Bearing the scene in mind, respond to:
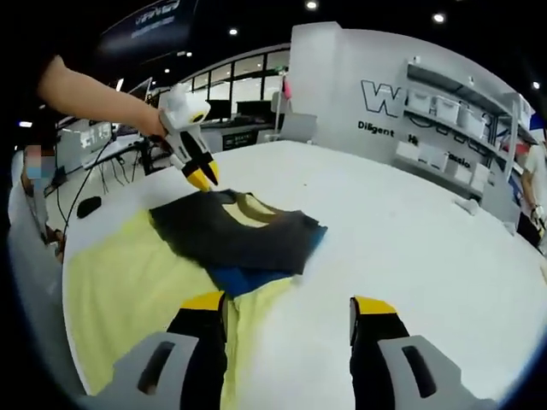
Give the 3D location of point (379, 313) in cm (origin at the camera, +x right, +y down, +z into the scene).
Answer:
(5.2, 5.4, 7.6)

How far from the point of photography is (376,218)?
0.346 meters

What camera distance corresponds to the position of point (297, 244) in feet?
0.749

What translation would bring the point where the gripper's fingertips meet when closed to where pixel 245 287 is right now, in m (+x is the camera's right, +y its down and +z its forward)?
(-0.050, 0.022, 0.046)

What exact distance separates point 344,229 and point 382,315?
0.239 m

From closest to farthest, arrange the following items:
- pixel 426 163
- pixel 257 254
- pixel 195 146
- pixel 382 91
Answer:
pixel 257 254 < pixel 195 146 < pixel 426 163 < pixel 382 91

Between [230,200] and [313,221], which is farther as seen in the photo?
[230,200]

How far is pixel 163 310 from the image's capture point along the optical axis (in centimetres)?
14.5

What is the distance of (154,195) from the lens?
374mm

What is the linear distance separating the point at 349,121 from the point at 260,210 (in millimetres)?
2459

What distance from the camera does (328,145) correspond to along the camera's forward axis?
2.444 metres

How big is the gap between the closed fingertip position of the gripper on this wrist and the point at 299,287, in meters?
0.078

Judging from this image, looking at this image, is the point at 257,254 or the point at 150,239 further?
the point at 150,239

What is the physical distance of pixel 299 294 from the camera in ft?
0.623

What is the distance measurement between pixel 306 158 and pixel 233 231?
0.551 metres

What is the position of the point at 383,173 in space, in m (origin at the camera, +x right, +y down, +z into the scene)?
(0.418, -0.166, 0.660)

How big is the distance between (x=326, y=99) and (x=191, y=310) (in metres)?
2.664

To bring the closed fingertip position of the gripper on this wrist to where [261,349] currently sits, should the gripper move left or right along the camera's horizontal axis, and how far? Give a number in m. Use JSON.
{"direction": "left", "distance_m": 0.031}

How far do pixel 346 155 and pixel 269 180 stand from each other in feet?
1.949

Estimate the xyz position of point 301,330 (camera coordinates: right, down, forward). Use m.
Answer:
(0.018, 0.116, 0.150)

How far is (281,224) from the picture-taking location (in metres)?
0.263

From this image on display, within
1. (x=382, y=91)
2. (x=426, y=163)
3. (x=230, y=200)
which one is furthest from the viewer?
(x=382, y=91)

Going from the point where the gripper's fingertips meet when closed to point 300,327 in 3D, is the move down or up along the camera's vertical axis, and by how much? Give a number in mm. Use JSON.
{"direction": "down", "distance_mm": 58}

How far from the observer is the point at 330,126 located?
7.522 feet

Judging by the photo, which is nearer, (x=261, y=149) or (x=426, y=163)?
(x=261, y=149)

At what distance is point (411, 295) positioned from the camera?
17.7 centimetres

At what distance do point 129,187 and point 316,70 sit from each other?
8.644 feet
